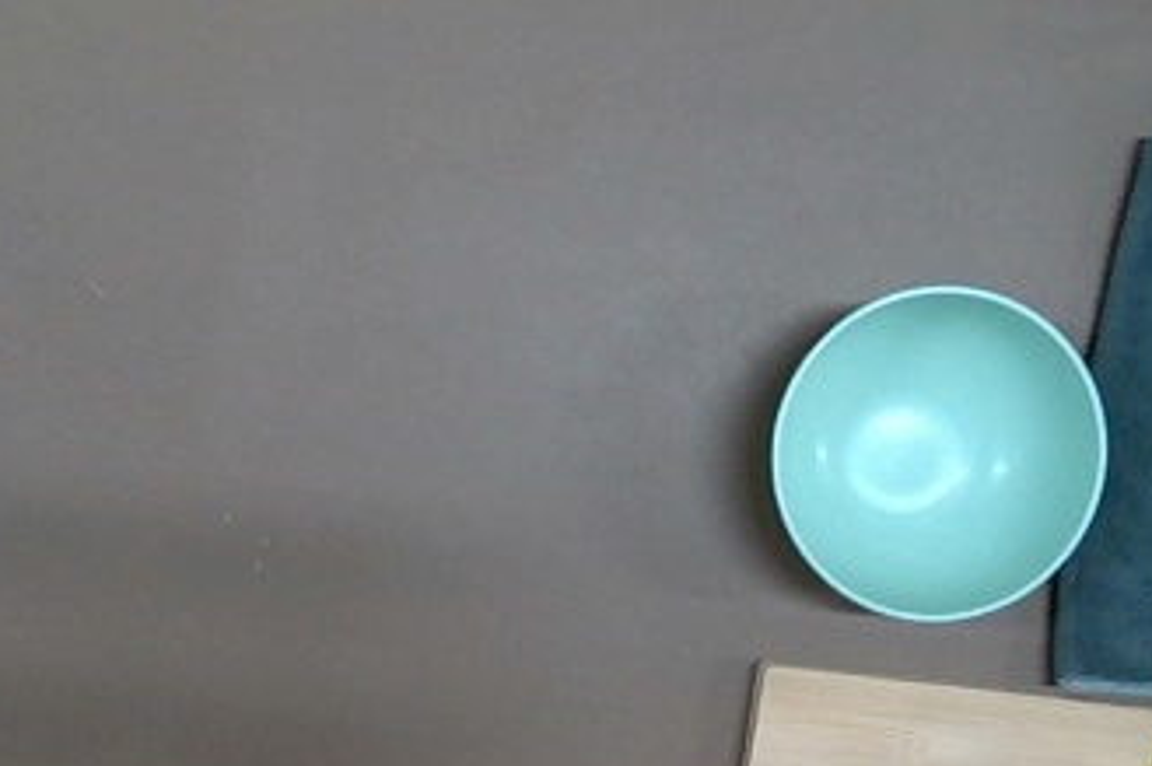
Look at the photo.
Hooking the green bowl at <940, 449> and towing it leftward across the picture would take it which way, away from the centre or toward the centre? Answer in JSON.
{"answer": "toward the centre"}
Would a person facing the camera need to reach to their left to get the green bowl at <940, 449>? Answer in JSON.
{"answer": "yes"}
